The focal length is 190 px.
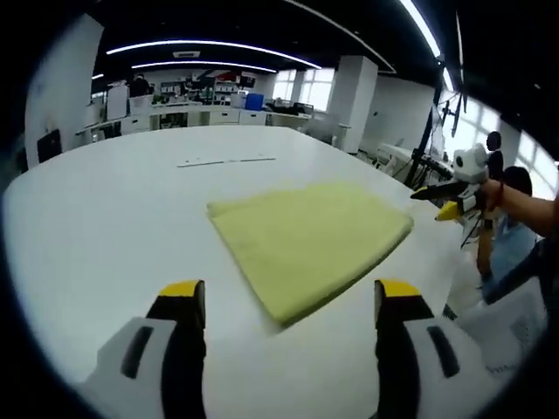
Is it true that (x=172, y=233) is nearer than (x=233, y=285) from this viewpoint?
No

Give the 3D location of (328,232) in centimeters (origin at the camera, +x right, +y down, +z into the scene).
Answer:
(6.6, 4.5, 29.1)

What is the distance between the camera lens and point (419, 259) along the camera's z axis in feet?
0.873

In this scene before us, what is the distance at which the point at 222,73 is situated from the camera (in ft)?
17.528

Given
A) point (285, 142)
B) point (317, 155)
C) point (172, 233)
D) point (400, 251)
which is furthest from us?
point (285, 142)

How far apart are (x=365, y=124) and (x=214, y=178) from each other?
5.621m

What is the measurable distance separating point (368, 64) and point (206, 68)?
17.918 ft

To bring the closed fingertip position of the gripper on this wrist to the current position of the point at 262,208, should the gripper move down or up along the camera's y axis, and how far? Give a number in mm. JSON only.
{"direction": "up", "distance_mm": 45}

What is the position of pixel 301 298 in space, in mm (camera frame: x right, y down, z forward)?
(15, 102, 183)

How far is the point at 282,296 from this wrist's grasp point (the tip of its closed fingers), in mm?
74

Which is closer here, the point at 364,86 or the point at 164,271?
the point at 164,271

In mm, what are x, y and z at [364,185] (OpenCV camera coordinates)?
(231, -59, 522)

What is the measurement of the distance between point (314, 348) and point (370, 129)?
5.704m

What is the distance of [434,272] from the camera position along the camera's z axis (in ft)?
0.784

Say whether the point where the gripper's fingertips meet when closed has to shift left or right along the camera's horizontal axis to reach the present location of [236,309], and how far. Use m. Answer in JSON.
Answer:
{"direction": "left", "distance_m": 0.050}

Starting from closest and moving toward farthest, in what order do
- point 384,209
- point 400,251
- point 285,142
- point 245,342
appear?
point 245,342 < point 400,251 < point 384,209 < point 285,142

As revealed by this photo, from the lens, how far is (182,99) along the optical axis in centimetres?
420.5

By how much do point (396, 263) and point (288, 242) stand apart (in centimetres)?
18.0

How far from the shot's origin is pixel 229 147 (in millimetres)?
599

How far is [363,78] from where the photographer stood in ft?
11.558

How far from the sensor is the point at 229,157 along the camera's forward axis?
0.510m

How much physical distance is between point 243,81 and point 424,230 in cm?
565.8

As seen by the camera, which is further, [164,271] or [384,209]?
[384,209]

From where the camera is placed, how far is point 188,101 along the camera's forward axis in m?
4.199

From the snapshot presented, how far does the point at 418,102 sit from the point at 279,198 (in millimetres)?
5349

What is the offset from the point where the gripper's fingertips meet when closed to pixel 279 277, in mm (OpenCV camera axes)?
(-8, 33, 77)

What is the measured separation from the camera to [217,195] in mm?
330
